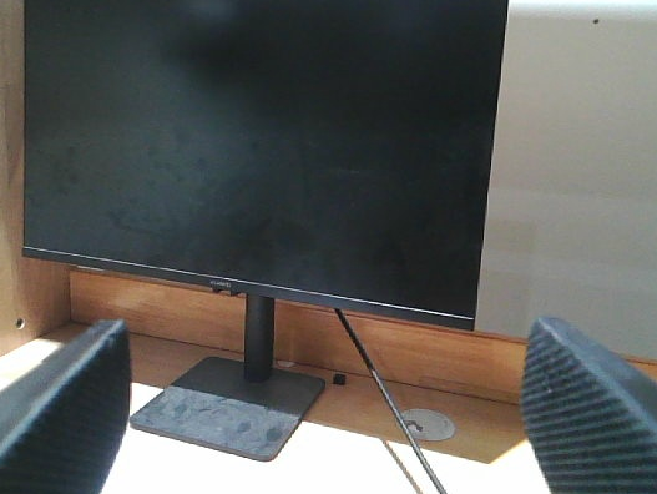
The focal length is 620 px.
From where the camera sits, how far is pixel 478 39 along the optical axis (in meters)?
0.54

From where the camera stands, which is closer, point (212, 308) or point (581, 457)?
point (581, 457)

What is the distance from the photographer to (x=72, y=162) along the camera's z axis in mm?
731

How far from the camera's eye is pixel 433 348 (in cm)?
78.8

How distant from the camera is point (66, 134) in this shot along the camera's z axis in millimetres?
726

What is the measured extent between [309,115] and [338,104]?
32 millimetres

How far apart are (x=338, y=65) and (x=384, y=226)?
163 millimetres

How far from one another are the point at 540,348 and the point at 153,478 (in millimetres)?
561

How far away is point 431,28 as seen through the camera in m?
0.55

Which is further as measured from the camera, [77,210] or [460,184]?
[77,210]

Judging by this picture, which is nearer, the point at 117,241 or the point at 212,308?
the point at 117,241

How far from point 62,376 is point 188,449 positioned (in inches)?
23.36

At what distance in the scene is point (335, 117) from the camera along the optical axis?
602 millimetres

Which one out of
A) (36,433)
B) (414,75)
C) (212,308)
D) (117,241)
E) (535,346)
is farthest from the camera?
(212,308)

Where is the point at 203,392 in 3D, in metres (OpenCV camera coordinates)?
(-0.150, 0.174, 0.756)

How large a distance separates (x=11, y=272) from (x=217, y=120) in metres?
0.41

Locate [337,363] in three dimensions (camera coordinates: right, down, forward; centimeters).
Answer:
(1.2, 15.6, 83.8)

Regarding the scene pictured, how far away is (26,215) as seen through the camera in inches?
30.38

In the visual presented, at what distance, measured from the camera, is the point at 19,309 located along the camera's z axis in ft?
2.88

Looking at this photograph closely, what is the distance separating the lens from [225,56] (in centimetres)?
63.0

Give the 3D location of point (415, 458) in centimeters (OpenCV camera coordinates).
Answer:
(9.1, 22.0, 66.0)

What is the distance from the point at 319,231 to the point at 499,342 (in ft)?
0.93

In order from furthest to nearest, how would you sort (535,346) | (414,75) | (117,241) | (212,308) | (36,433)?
(212,308), (117,241), (414,75), (535,346), (36,433)
